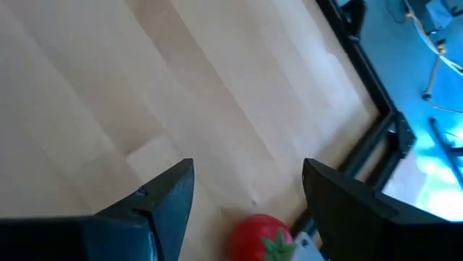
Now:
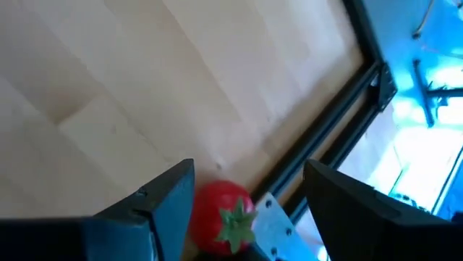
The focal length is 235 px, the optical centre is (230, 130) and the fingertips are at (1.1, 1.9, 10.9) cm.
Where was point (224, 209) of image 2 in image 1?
[265, 238]
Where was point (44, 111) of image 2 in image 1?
[118, 145]
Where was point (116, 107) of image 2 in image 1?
[171, 143]
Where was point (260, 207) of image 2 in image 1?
[298, 243]
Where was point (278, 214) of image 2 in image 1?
[315, 255]
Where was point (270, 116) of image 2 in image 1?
[298, 158]
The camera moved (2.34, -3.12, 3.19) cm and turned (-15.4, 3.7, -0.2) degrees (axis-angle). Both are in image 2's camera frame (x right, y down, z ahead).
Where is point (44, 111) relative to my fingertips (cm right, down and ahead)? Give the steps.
Same point in image 1: (118, 145)
Lens distortion: small
Without the rotation = (118, 145) rotated by (15.4, -3.7, 0.2) degrees = (96, 80)
Parallax in x = 96 - 44 = 52 px
Pixels from centre = 96 - 230 = -134 px
Depth = (focal length * move right - pixels from centre * move ahead) / parallax = (235 * 2.34 - (-134) * 3.19) / 52 = (549.9 - (-427.46)) / 52 = 977.36 / 52 = 18.8 cm
Right of the camera ~ -15.1 cm
Down from the camera ~ -1.6 cm
Offset = (right, down, depth) - fingertips = (-15.1, -1.6, 18.8) - (1.1, 1.9, 10.9) = (-16.2, -3.5, 7.9) cm
If I closed now, would that point be between the fingertips? no
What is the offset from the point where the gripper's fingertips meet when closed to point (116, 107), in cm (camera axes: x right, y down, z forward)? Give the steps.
Same point in image 1: (171, 143)
Lens distortion: small
Without the rotation = (171, 143) rotated by (15.4, -3.7, 0.2) degrees = (153, 78)
Parallax in x = 153 - 116 = 37 px
Pixels from centre = 153 - 230 = -77 px
Depth = (focal length * move right - pixels from centre * move ahead) / parallax = (235 * 2.34 - (-77) * 3.19) / 37 = (549.9 - (-245.63)) / 37 = 795.53 / 37 = 21.5 cm
Right of the camera ~ -10.6 cm
Down from the camera ~ -2.1 cm
Offset = (right, down, depth) - fingertips = (-10.6, -2.1, 21.5) - (1.1, 1.9, 10.9) = (-11.7, -4.0, 10.6) cm
If I closed now, would that point be between the fingertips? no
